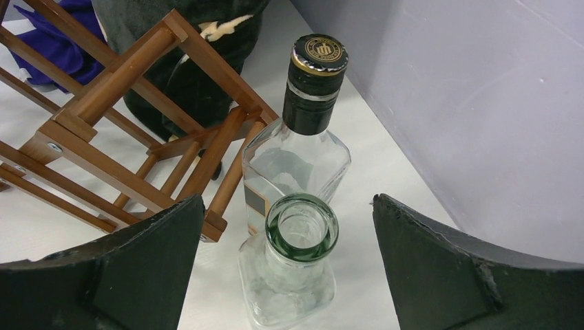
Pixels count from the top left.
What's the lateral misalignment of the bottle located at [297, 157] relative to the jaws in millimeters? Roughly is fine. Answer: 6 to the right
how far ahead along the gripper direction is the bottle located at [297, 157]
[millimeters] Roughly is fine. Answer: 46
